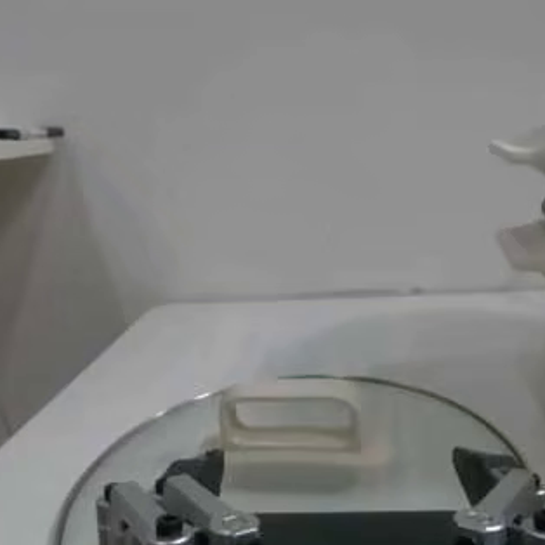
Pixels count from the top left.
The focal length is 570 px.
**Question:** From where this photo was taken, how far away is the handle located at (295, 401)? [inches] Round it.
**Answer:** 13 inches from the camera.

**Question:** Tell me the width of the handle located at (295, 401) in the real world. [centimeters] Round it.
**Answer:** The handle located at (295, 401): about 4 centimeters.

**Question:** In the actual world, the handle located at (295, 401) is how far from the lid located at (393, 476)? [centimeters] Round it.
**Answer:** 8 centimeters

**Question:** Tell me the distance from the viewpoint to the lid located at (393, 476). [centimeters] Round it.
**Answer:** It's about 36 centimeters away.

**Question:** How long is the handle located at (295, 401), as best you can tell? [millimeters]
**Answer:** Estimated 84 millimeters.

